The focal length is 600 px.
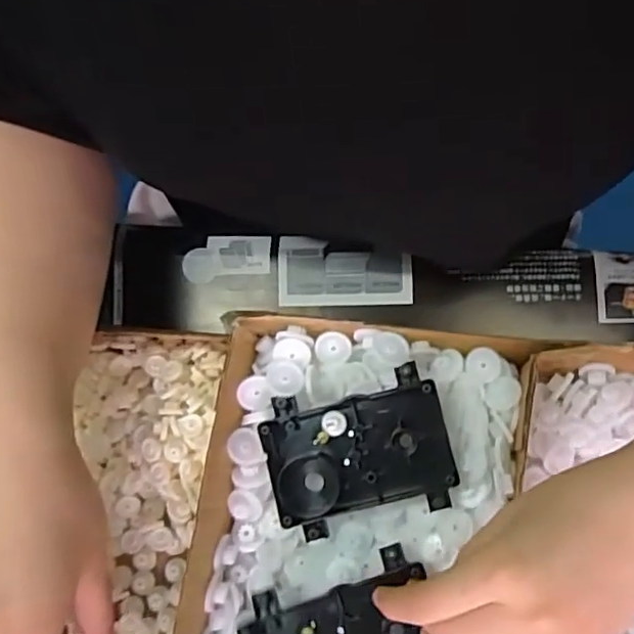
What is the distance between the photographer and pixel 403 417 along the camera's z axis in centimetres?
33.9

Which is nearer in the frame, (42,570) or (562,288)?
(42,570)

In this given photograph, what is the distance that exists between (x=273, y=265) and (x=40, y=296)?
5.51 inches

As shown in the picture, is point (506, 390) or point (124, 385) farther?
point (124, 385)

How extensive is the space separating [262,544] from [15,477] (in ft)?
0.437

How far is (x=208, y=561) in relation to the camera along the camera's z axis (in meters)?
0.343

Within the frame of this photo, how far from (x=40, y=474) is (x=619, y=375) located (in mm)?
312

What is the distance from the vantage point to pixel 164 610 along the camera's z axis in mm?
366

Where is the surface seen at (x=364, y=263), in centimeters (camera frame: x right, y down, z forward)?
(3.5, -3.5, 40.4)

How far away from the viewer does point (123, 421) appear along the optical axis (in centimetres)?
39.2

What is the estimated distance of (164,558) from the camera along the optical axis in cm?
37.7

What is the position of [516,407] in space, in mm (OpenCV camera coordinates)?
(116, 52, 328)

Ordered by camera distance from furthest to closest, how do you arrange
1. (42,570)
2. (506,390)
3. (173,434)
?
(173,434) > (506,390) > (42,570)

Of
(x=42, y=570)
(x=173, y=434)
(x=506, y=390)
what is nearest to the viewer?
(x=42, y=570)

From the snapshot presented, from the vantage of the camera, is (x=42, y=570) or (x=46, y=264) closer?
(x=42, y=570)

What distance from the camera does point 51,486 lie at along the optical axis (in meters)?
0.305

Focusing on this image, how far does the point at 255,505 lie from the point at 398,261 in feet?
0.582

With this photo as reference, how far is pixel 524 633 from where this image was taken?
0.236m

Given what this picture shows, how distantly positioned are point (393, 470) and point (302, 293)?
0.137 metres

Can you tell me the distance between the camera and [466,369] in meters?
0.340

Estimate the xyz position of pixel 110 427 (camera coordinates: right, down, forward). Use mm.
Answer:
(-121, 69, 394)

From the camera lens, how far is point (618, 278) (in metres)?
0.372

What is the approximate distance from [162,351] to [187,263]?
0.218 feet
